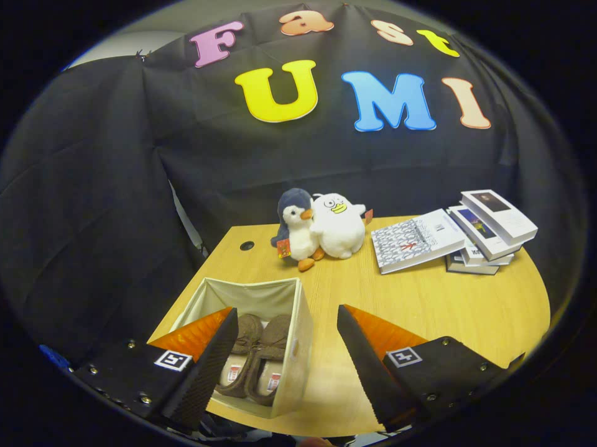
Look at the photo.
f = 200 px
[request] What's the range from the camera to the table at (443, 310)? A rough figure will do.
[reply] 0.34m
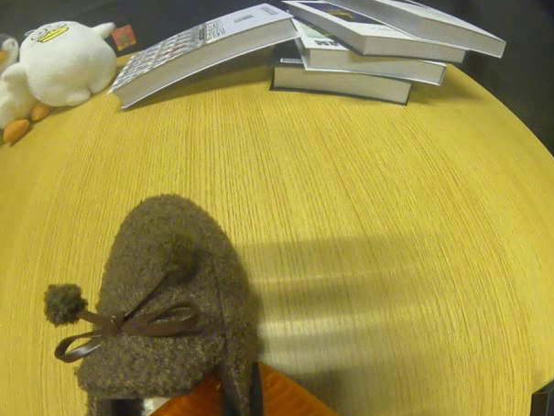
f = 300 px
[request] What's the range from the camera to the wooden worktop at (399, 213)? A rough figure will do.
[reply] 0.24m
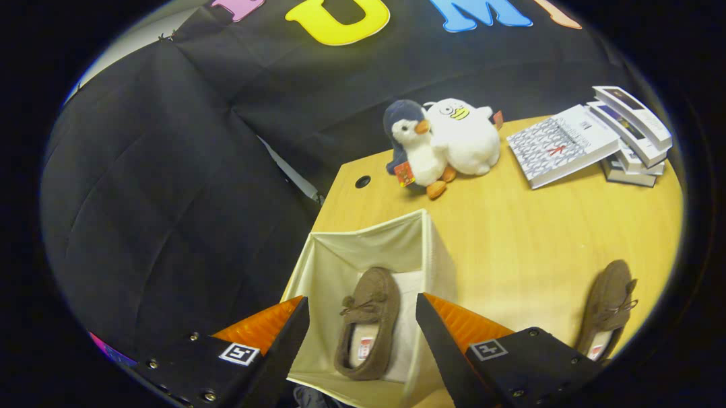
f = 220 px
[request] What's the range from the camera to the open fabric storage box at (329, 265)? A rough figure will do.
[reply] 0.35m
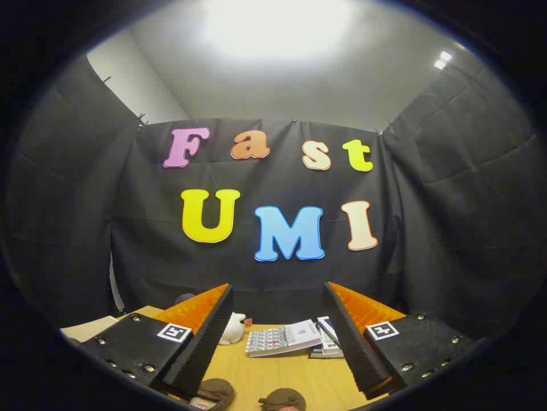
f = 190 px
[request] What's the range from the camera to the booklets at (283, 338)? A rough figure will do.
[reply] 0.45m
